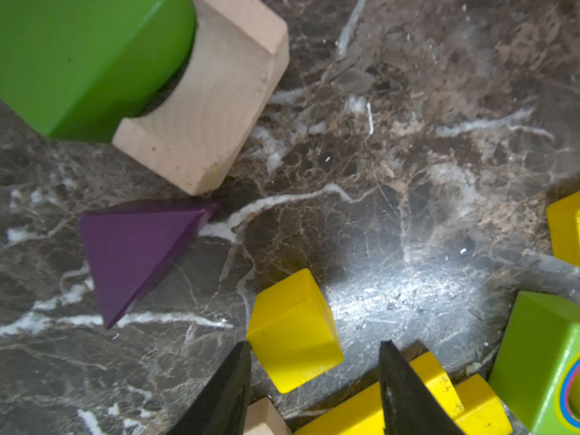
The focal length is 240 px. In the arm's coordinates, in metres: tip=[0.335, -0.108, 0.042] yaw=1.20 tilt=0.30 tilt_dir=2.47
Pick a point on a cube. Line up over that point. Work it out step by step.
Cube: pixel (294, 331)
Going straight down, the gripper lands at: (314, 353)
Offset right in the image ~ -0.008 m
Offset up in the image ~ 0.009 m
Image right, in the arm's axes = (cos(yaw), sin(yaw)) = (cos(1.20), sin(1.20)) = (0.362, 0.932)
Image up, in the arm's axes = (-sin(yaw), cos(yaw)) = (-0.932, 0.362)
Move = offset right * image right + offset up * image up = -0.008 * (0.362, 0.932) + 0.009 * (-0.932, 0.362) = (-0.011, -0.004) m
Target = tip + move = (0.335, -0.108) + (-0.011, -0.004) = (0.324, -0.112) m
Distance to move = sqrt((-0.011)**2 + (-0.004)**2) = 0.012 m
Lined up already (within 0.02 m)? 0.012 < 0.02, so yes
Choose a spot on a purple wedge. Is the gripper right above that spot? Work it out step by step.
Purple wedge: pixel (135, 252)
Going straight down, the gripper lands at: (314, 353)
Offset right in the image ~ -0.062 m
Offset up in the image ~ 0.040 m
Image right, in the arm's axes = (cos(yaw), sin(yaw)) = (cos(1.20), sin(1.20)) = (0.362, 0.932)
Image up, in the arm's axes = (-sin(yaw), cos(yaw)) = (-0.932, 0.362)
Move = offset right * image right + offset up * image up = -0.062 * (0.362, 0.932) + 0.040 * (-0.932, 0.362) = (-0.060, -0.043) m
Target = tip + move = (0.335, -0.108) + (-0.060, -0.043) = (0.275, -0.151) m
Distance to move = sqrt((-0.060)**2 + (-0.043)**2) = 0.074 m
Lined up (within 0.02 m)? 0.074 >= 0.02, so no
